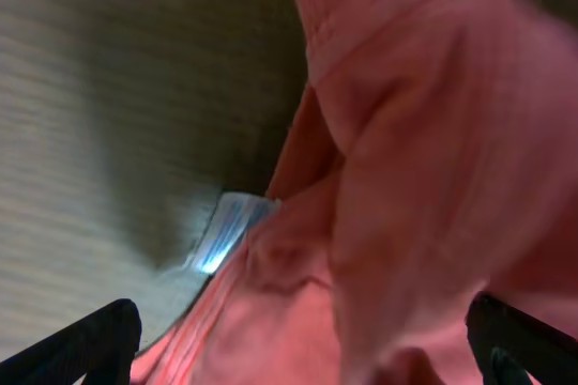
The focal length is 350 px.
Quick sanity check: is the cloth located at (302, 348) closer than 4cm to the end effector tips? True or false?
True.

